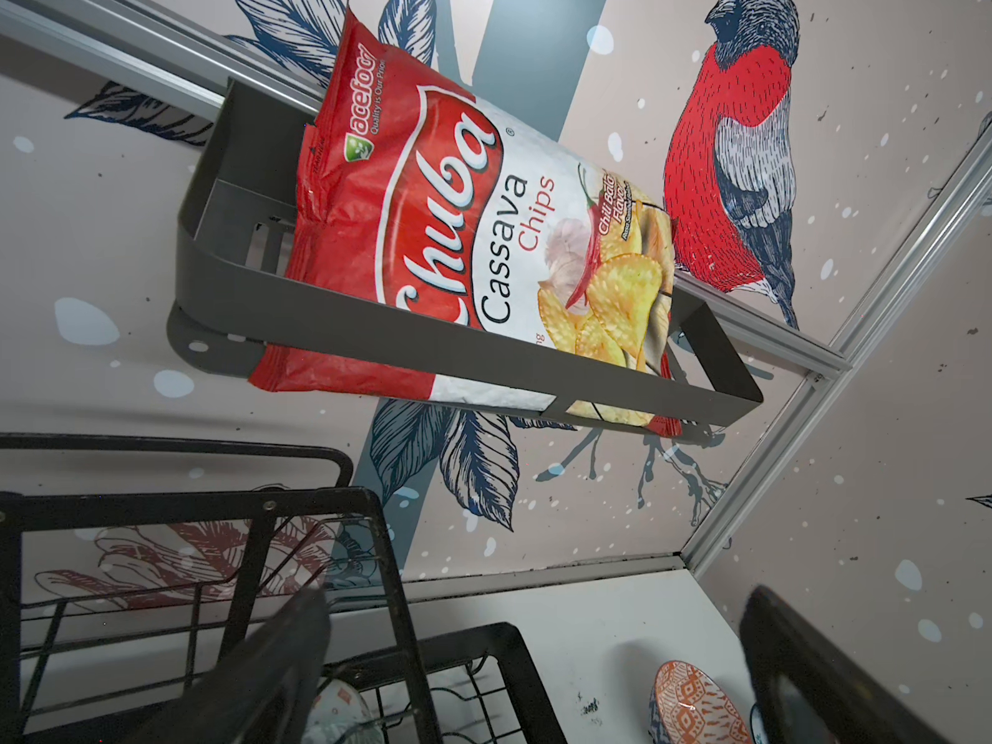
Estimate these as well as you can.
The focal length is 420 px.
If the end effector wanted to touch the dish rack near x=486, y=663, how should it shift along each of its own axes? left 4.5 centimeters, then down 37.4 centimeters, then forward 20.4 centimeters
How far does the chips bag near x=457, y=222 sit from the gripper fingertips? roughly 19.2 centimeters
